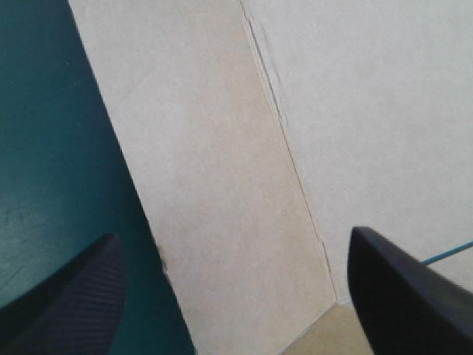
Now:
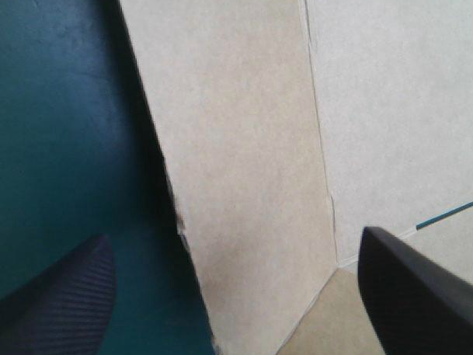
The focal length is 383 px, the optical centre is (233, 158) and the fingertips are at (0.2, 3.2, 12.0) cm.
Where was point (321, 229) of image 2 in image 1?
[311, 269]
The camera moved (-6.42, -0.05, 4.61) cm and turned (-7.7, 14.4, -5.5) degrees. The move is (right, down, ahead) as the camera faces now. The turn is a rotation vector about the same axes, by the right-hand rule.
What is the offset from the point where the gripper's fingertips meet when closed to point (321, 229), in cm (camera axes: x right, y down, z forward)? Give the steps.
Same point in image 1: (311, 269)
Lens distortion: small
Corrected for the turn = (311, 269) rotated by (7.7, -14.4, 5.5) degrees = (205, 216)
Disparity in x = 205 − 321 = -116 px
Pixels from centre = 205 − 233 = -28 px
Depth = (focal length × move right − pixels from centre × move ahead) / disparity = (383 × (-6.42) − (-28) × 4.61) / (-116) = (-2458.86 − (-129.08)) / (-116) = -2329.78 / (-116) = 20.1 cm
Right of the camera = (x − centre x) × depth / focal length = (321 − 233) × 20.1 / 383 = 4.6 cm
Down from the camera = (y − centre y) × depth / focal length = (229 − 158) × 20.1 / 383 = 3.7 cm
Offset = (right, down, depth) − fingertips = (4.6, 3.7, 20.1) − (0.2, 3.2, 12.0) = (4.4, 0.5, 8.1) cm
Would closing now pinch that exact spot? no
